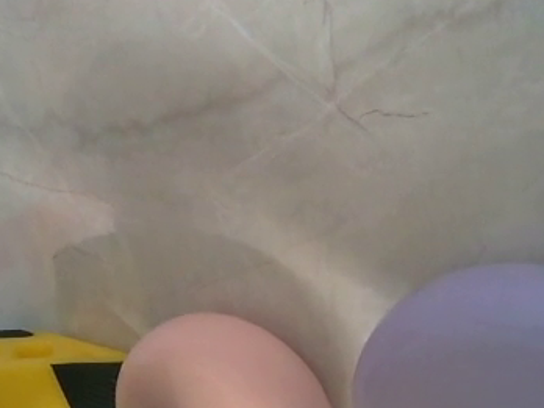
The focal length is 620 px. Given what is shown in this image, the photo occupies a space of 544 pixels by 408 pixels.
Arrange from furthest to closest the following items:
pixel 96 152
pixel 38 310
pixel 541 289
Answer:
pixel 38 310
pixel 96 152
pixel 541 289

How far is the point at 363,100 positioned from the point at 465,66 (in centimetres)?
1.6

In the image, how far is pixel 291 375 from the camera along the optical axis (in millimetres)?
114

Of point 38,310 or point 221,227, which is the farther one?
point 38,310

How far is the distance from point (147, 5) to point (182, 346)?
6.7cm

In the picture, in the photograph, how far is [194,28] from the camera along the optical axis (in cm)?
11.6

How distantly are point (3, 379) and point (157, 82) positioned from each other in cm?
7.7

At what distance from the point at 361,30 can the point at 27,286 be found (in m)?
0.113

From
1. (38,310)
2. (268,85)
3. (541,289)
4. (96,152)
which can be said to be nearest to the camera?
(541,289)

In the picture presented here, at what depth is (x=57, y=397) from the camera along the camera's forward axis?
0.454 ft

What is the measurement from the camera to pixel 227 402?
0.363 feet

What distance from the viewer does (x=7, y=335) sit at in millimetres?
153

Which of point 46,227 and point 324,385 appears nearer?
point 324,385

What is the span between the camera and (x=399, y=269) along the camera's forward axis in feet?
0.358

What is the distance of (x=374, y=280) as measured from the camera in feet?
0.366

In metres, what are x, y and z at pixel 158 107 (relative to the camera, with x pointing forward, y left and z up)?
(0.125, 0.023, 0.020)

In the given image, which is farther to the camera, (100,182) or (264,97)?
(100,182)

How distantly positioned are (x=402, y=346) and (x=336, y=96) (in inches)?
1.66

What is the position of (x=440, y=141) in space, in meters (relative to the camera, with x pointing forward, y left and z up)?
(0.100, -0.026, 0.009)

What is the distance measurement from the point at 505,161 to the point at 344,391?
53 mm

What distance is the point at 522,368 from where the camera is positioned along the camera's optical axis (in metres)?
0.086

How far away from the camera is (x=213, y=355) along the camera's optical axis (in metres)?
0.115

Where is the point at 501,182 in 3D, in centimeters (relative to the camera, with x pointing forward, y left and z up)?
(9.8, -3.4, 0.3)
